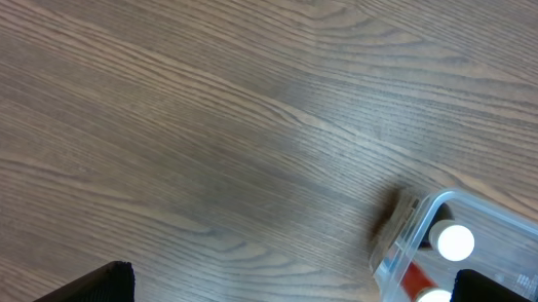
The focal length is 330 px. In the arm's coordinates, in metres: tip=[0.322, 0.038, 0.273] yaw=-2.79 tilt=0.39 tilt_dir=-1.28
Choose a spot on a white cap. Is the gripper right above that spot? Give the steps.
White cap: pixel (451, 235)
Going straight down, the gripper lands at: (285, 177)
Gap right in the image ≈ 0.132 m
Gap up in the image ≈ -0.033 m
Image right, in the arm's axes = (cos(yaw), sin(yaw)) = (cos(-2.79), sin(-2.79)) = (-0.939, -0.344)
Image up, in the arm's axes = (-sin(yaw), cos(yaw)) = (0.344, -0.939)
Move = gap right × image right + gap up × image up = 0.132 × (-0.939, -0.344) + (-0.033) × (0.344, -0.939) = (-0.135, -0.014) m
New position = tip + move = (0.322, 0.038) + (-0.135, -0.014) = (0.187, 0.024) m
Length of the move = √((-0.135)² + (-0.014)²) = 0.136 m
Lined up (within 0.02 m)? 0.136 ≥ 0.02, so no
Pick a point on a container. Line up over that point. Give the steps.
Container: pixel (522, 255)
Going straight down, the gripper lands at: (285, 177)
Gap right in the image ≈ 0.276 m
Gap up in the image ≈ -0.090 m
Image right, in the arm's axes = (cos(yaw), sin(yaw)) = (cos(-2.79), sin(-2.79)) = (-0.939, -0.344)
Image up, in the arm's axes = (-sin(yaw), cos(yaw)) = (0.344, -0.939)
Move = gap right × image right + gap up × image up = 0.276 × (-0.939, -0.344) + (-0.090) × (0.344, -0.939) = (-0.290, -0.010) m
New position = tip + move = (0.322, 0.038) + (-0.290, -0.010) = (0.032, 0.028) m
Length of the move = √((-0.290)² + (-0.010)²) = 0.290 m
Lined up already (within 0.02 m)? 0.290 ≥ 0.02, so no
